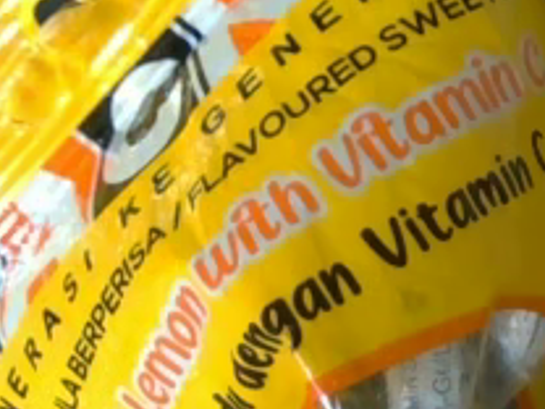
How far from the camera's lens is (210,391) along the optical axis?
0.297 ft

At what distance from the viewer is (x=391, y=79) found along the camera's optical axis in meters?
0.089

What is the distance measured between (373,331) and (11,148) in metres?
0.047

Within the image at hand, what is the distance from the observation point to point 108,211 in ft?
0.322

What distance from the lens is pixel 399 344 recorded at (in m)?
0.085

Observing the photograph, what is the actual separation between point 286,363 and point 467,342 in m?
0.019

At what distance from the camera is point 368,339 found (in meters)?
0.085

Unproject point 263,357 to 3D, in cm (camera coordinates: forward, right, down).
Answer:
(8.7, -0.1, 1.6)

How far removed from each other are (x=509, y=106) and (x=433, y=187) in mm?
13

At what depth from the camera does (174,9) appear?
0.320 feet

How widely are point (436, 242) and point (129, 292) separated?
1.33 inches

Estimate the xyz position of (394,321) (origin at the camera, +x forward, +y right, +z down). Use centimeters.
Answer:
(8.5, 1.3, 1.2)

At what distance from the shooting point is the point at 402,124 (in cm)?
8.8

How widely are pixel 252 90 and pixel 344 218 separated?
1.7 centimetres

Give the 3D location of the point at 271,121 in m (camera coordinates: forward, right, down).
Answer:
(0.091, 0.000, -0.009)

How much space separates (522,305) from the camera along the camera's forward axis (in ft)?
0.289

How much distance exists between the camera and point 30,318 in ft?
0.336
